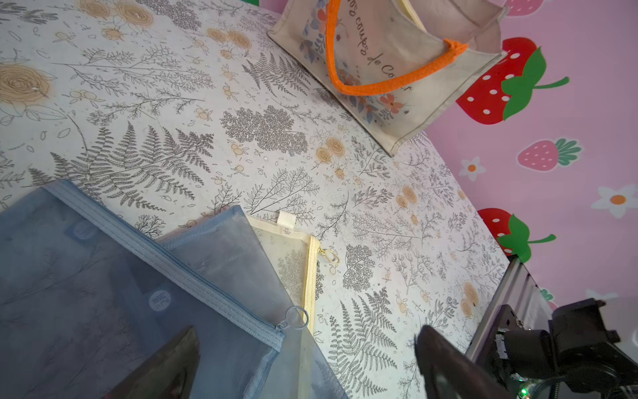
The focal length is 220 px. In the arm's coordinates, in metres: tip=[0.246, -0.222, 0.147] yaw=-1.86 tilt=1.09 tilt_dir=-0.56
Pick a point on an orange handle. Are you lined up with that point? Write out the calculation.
Orange handle: pixel (373, 88)
Where the gripper would land if lowered vertically: (240, 345)
Offset right in the picture ≈ 0.124 m
Offset up in the picture ≈ 0.311 m
Picture right, in the arm's axes = (cos(yaw), sin(yaw)) = (cos(-1.86), sin(-1.86)) = (-0.285, -0.958)
Picture up, in the arm's axes = (-sin(yaw), cos(yaw)) = (0.958, -0.285)
Move = offset right × picture right + offset up × picture up = 0.124 × (-0.285, -0.958) + 0.311 × (0.958, -0.285) = (0.263, -0.207) m
New position = tip + move = (0.246, -0.222) + (0.263, -0.207) = (0.509, -0.429) m
Distance to move = √(0.263² + (-0.207)²) = 0.335 m
Lined up (within 0.02 m)? 0.335 ≥ 0.02, so no
